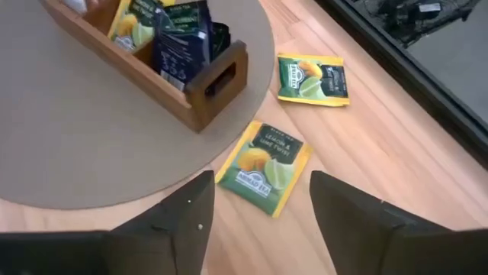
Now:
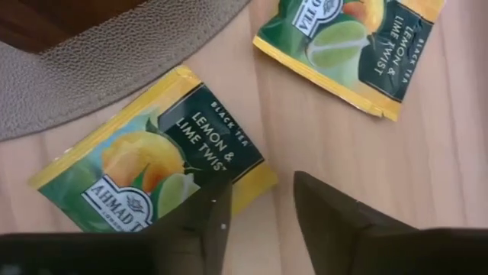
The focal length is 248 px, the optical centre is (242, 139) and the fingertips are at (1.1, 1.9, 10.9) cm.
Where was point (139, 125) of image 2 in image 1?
[246, 147]
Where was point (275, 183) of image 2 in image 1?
[313, 148]
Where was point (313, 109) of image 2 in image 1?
[314, 114]
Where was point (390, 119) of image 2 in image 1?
[347, 104]
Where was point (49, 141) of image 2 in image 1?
[213, 165]
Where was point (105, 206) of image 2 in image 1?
[245, 181]
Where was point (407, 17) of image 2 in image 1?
[331, 67]
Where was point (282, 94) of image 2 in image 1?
[298, 114]
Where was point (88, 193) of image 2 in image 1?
[237, 178]
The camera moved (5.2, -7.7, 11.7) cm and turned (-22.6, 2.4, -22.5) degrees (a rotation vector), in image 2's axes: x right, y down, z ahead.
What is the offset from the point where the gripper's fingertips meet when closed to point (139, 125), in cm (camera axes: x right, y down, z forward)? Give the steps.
Same point in image 1: (246, 147)
Lens distortion: small
Without the rotation = (246, 147) rotated by (22.6, -2.4, 22.5) degrees = (252, 47)
Disparity in x = 252 − 139 = 113 px
Pixels from centre = 252 − 242 = 10 px
Depth = (focal length × move right − pixels from centre × move ahead) ÷ disparity = (248 × 5.2 − 10 × 11.7) ÷ 113 = (1289.6 − 117) ÷ 113 = 1172.6 ÷ 113 = 10.4 cm
Right of the camera = (x − centre x) × depth ÷ focal length = (139 − 242) × 10.4 ÷ 248 = -4.3 cm
Down from the camera = (y − centre y) × depth ÷ focal length = (125 − 139) × 10.4 ÷ 248 = -0.6 cm
Offset = (right, down, depth) − fingertips = (-4.3, -0.6, 10.4) − (1.1, 1.9, 10.9) = (-5.4, -2.5, -0.5) cm
Between the fingers? no
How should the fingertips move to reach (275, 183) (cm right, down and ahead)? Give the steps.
Same point in image 1: (313, 148)
Lens distortion: small
Without the rotation = (313, 148) rotated by (22.6, -2.4, 22.5) degrees = (315, 76)
Disparity in y = 76 − 183 = -107 px
Pixels from centre = 76 − 139 = -63 px
Depth = (focal length × move down − pixels from centre × move ahead) ÷ disparity = (248 × (-7.7) − (-63) × 11.7) ÷ (-107) = (-1909.6 − (-737.1)) ÷ (-107) = -1172.5 ÷ (-107) = 11.0 cm
Right of the camera = (x − centre x) × depth ÷ focal length = (275 − 242) × 11.0 ÷ 248 = 1.5 cm
Down from the camera = (y − centre y) × depth ÷ focal length = (183 − 139) × 11.0 ÷ 248 = 2.0 cm
Offset = (right, down, depth) − fingertips = (1.5, 2.0, 11.0) − (1.1, 1.9, 10.9) = (0.4, 0.1, 0.1) cm
Between the fingers? yes
